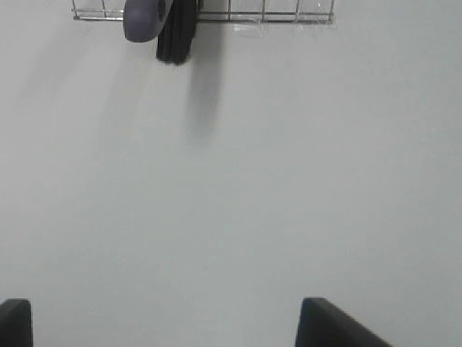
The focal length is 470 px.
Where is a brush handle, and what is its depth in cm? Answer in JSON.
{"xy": [146, 16], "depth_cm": 33.5}
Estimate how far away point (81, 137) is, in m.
0.46
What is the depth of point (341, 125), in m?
0.44
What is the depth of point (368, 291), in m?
0.35
